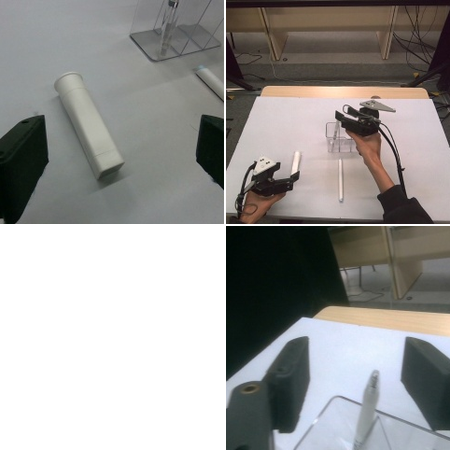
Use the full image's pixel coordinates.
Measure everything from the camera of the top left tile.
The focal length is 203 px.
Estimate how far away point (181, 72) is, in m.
0.239
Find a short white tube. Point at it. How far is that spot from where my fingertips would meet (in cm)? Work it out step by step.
Where the fingertips would meet: at (123, 125), depth ≈ 11.4 cm
Short white tube: at (89, 123), depth ≈ 15.3 cm
Forward = object depth − fingertip depth = 15.3 − 11.4 = 3.9 cm
Right of the fingertips ≈ -2.3 cm
Down from the fingertips ≈ 0.1 cm
Distance = √(forward² + right² + down²) = √(3.9² + (-2.3)² + 0.1²) = 4.5 cm
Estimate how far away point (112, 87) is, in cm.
20.8
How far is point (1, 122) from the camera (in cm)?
16.6
